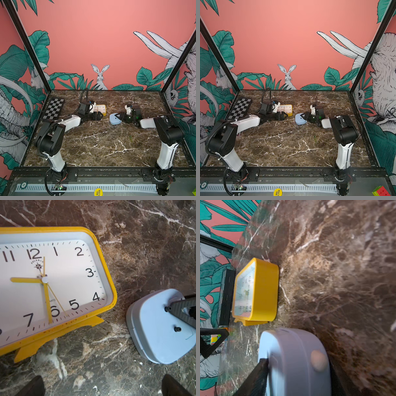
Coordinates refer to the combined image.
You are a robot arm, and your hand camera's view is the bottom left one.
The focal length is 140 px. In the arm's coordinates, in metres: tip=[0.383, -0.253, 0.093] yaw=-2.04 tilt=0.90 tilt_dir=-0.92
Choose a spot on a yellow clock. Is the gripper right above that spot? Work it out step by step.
Yellow clock: at (16, 292)
Going straight down, the gripper lands at: (71, 370)
Offset right in the image ≈ -0.064 m
Offset up in the image ≈ 0.067 m
Image right, in the arm's axes = (cos(yaw), sin(yaw)) = (cos(-2.04), sin(-2.04)) = (-0.452, -0.892)
Image up, in the arm's axes = (-sin(yaw), cos(yaw)) = (0.892, -0.452)
Move = offset right · image right + offset up · image up = -0.064 · (-0.452, -0.892) + 0.067 · (0.892, -0.452) = (0.089, 0.027) m
Target = tip + move = (0.383, -0.253) + (0.089, 0.027) = (0.472, -0.226) m
Length of the move = √(0.089² + 0.027²) = 0.093 m
Lined up (within 0.02 m)? 0.093 ≥ 0.02, so no
